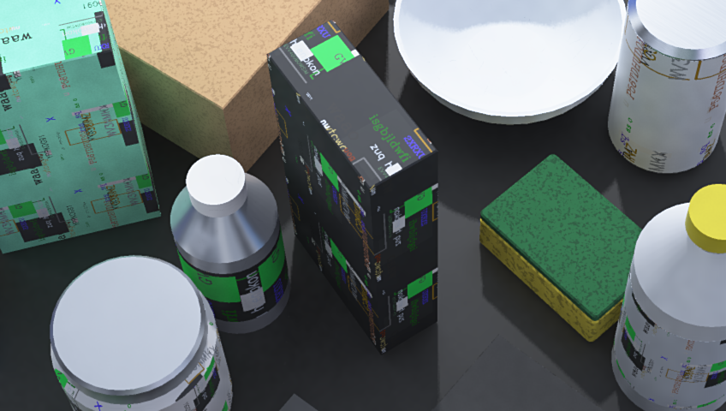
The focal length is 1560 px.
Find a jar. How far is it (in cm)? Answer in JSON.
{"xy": [138, 341], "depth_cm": 77.4}
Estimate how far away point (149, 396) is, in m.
0.77
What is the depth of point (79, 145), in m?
0.84
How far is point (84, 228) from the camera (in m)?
0.91
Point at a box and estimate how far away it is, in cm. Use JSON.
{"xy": [358, 184], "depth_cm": 73.2}
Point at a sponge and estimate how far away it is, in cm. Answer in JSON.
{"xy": [563, 244], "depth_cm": 86.7}
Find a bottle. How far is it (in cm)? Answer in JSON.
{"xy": [232, 244], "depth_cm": 80.7}
